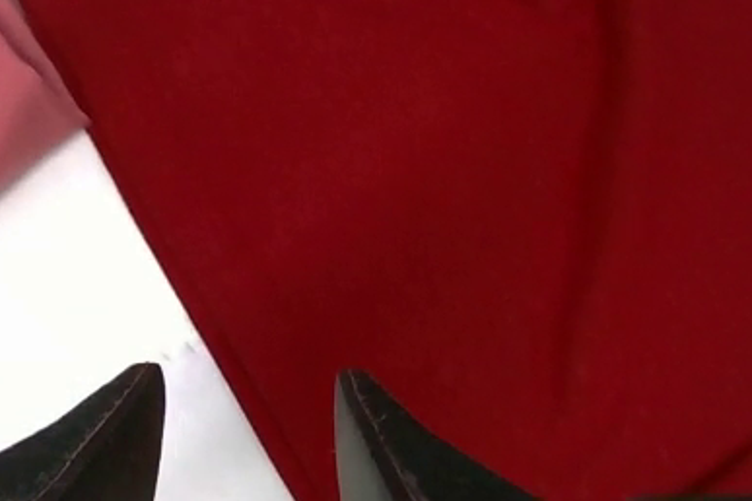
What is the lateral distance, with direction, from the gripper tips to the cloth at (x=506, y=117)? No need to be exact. 9 centimetres right, more or less.
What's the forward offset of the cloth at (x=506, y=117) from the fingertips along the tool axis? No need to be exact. About 14 centimetres.
